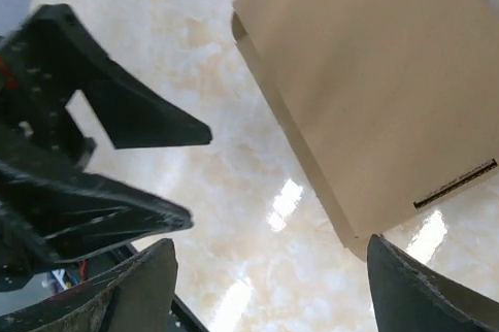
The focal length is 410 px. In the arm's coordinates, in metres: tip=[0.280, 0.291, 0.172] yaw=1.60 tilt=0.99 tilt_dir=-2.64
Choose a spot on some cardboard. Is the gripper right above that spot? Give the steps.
Cardboard: pixel (402, 91)
Spot straight below the gripper: (387, 219)
Gap right in the image ≈ 0.009 m
Gap up in the image ≈ 0.079 m
Image right, in the arm's axes = (cos(yaw), sin(yaw)) = (cos(1.60), sin(1.60)) = (-0.029, 1.000)
Image up, in the arm's axes = (-sin(yaw), cos(yaw)) = (-1.000, -0.029)
Move = gap right · image right + gap up · image up = 0.009 · (-0.029, 1.000) + 0.079 · (-1.000, -0.029) = (-0.079, 0.007) m
New position = tip + move = (0.280, 0.291) + (-0.079, 0.007) = (0.201, 0.298) m
Distance to move = √((-0.079)² + 0.007²) = 0.079 m
Lined up (within 0.02 m)? 0.079 ≥ 0.02, so no
